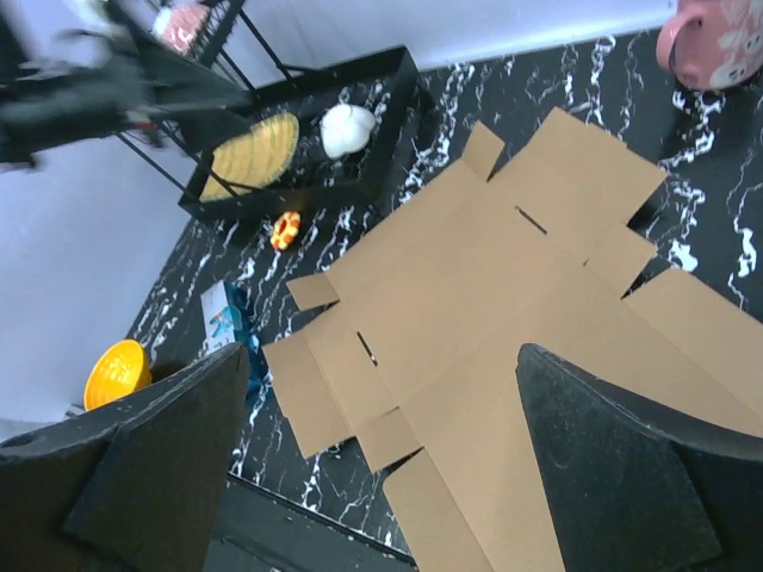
left/right distance from the fingertips to the cardboard at (483, 267)
A: 120 mm right
B: 120 mm left
Answer: A
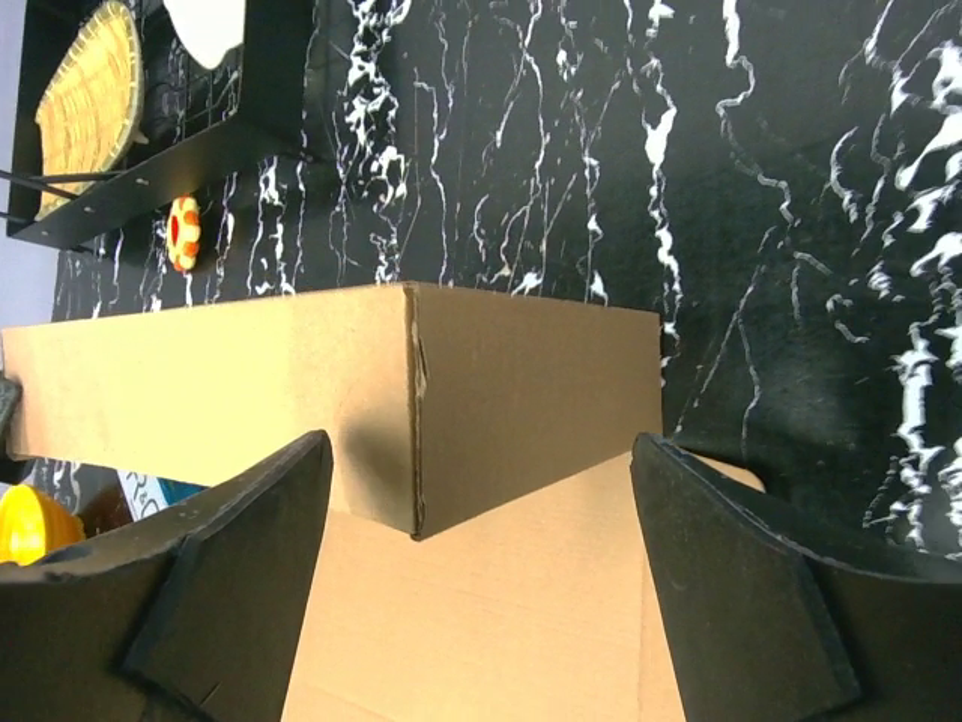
left/right distance from the fingertips to the cardboard at (459, 399)
Measure in millimeters.
Answer: 5 mm left
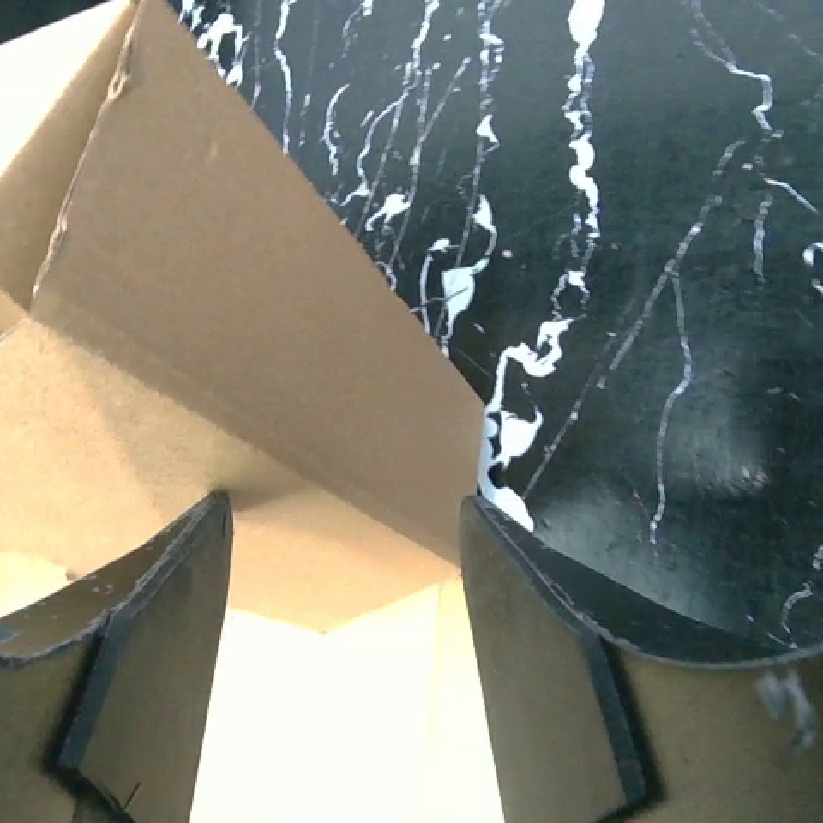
left/right distance from the fingertips to the cardboard at (213, 342)
A: 23 mm left
B: 23 mm right
Answer: A
